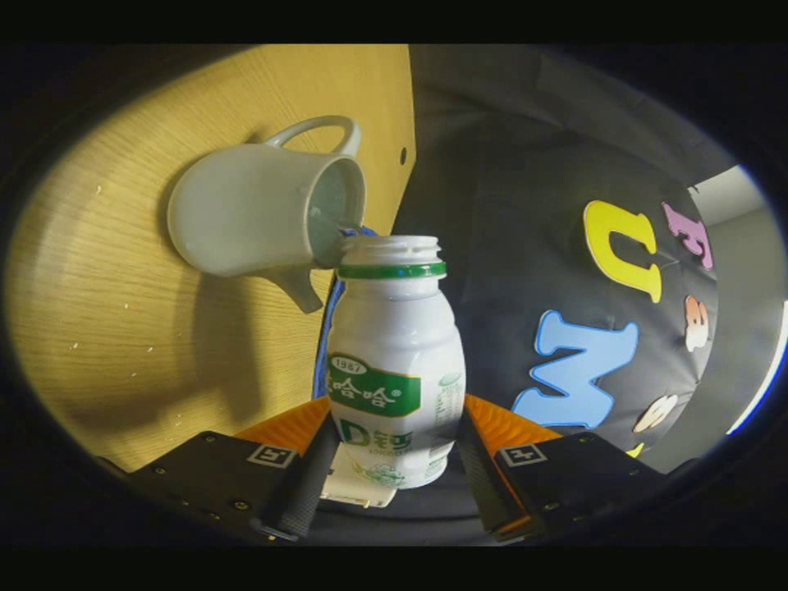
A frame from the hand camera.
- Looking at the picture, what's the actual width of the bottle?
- Probably around 5.5cm.
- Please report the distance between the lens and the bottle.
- Somewhere near 8.5cm.
